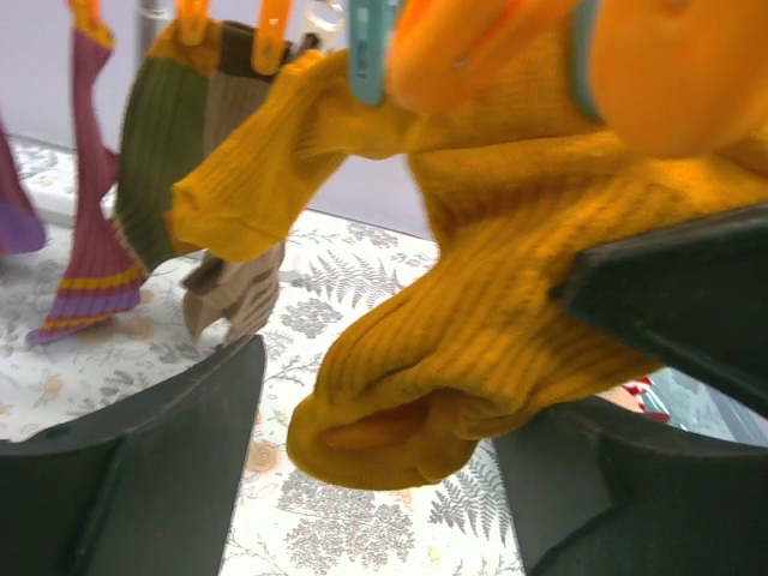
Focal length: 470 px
If the sock seen at column 526, row 185 and the orange clip seen at column 268, row 57 swapped places, would the sock seen at column 526, row 185 end up closer to the camera than it is now?
=> no
To push the orange clip seen at column 268, row 57 off the farther of the photo's left and right edges, which side of it do I poke, left or right?
=> left
If y coordinates were measured upward from the bottom edge of the photo, which of the orange clip seen at column 268, row 57 or the sock seen at column 526, row 185 would have the larger y?
=> the orange clip
Which side of the frame should the arm head for if it wants to touch the orange clip seen at column 268, row 57: left or right?
=> left
